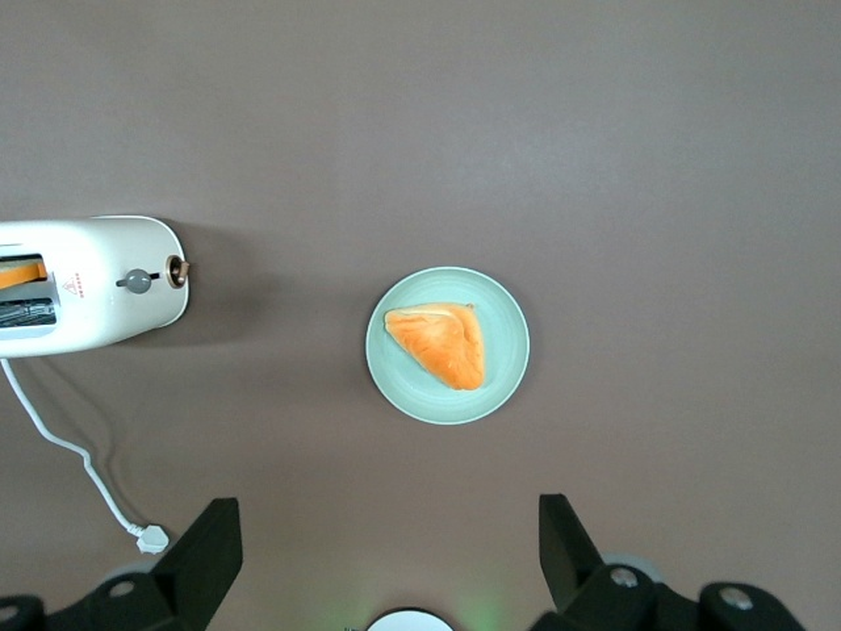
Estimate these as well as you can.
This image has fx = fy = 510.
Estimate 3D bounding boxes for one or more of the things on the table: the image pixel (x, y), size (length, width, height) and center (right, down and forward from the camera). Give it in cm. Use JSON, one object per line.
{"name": "light green plate", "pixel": [398, 377], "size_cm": [19.3, 19.2, 1.6], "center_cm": [3.4, 3.8, 62.5]}

